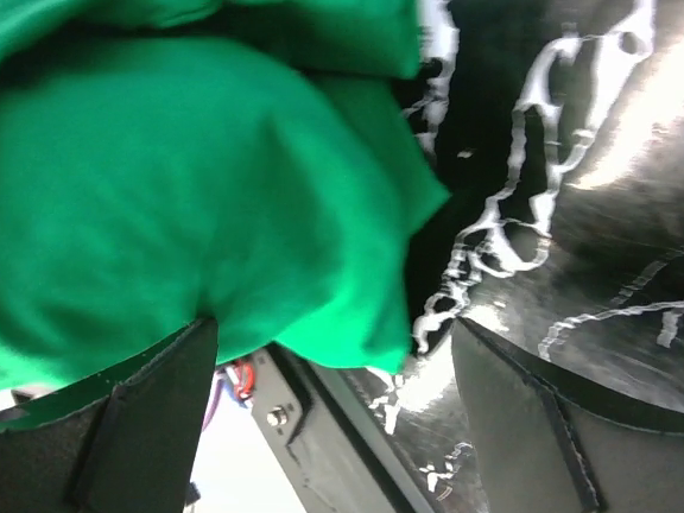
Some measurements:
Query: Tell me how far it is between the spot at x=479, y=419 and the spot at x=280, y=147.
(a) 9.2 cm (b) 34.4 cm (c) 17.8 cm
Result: a
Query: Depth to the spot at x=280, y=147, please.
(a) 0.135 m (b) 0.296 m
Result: a
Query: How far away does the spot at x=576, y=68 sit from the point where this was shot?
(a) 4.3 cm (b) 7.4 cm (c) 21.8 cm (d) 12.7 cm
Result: d
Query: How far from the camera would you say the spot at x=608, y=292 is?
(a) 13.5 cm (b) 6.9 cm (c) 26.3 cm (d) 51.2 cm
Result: a
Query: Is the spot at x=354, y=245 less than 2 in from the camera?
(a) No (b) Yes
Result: a
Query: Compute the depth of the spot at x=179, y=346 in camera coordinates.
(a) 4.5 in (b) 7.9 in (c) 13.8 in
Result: a
